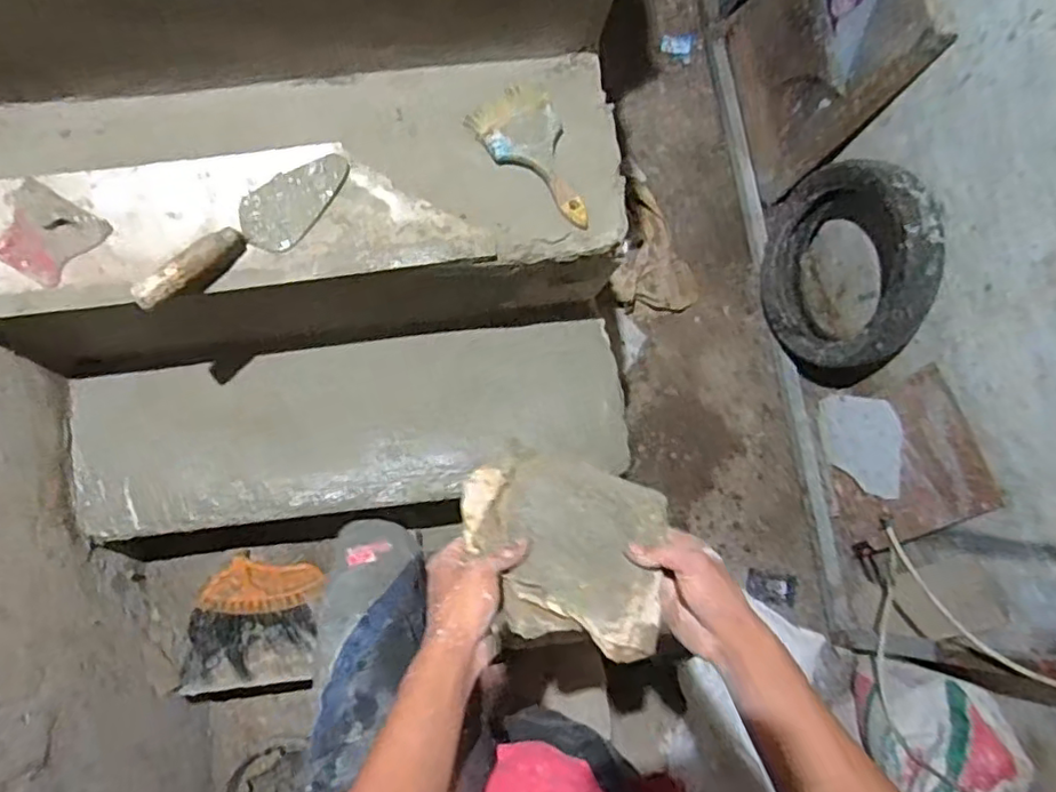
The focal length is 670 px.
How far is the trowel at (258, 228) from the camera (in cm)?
83.2
